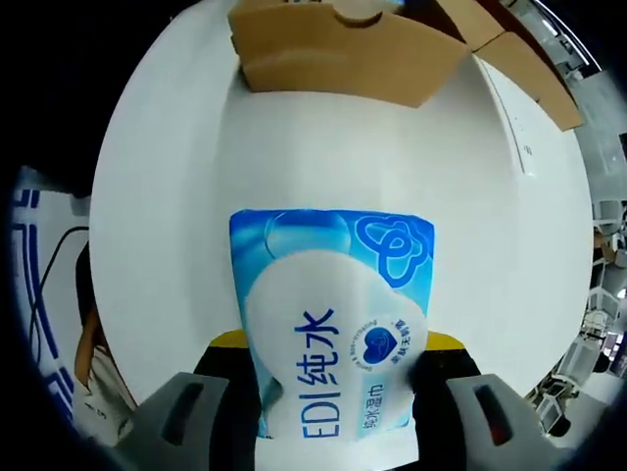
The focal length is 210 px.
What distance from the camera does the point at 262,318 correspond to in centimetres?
6.7

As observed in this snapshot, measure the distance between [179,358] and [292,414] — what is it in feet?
0.516

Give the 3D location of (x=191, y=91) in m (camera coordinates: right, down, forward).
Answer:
(-0.144, -0.155, 0.138)

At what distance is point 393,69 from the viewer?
10.6cm

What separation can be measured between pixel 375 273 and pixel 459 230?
0.135 metres

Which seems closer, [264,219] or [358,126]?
[264,219]

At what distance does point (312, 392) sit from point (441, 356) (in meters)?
0.057

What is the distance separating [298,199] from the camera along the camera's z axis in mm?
148

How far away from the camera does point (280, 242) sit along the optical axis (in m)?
0.068

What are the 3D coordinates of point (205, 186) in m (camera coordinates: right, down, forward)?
(-0.100, -0.042, 0.142)

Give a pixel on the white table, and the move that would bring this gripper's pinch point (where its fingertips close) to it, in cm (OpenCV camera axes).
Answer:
(166, 196), offset (-15.6, -9.3, 1.1)

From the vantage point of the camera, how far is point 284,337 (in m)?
0.067

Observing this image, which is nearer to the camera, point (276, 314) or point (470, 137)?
point (276, 314)

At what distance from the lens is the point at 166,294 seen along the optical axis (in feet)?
0.456

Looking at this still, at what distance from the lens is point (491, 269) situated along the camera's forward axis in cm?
16.1

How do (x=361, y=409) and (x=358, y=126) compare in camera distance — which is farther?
(x=358, y=126)

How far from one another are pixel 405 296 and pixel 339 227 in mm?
36

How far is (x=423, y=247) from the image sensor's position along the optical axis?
0.074m

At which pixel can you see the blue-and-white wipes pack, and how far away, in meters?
(333, 324), 0.068 meters
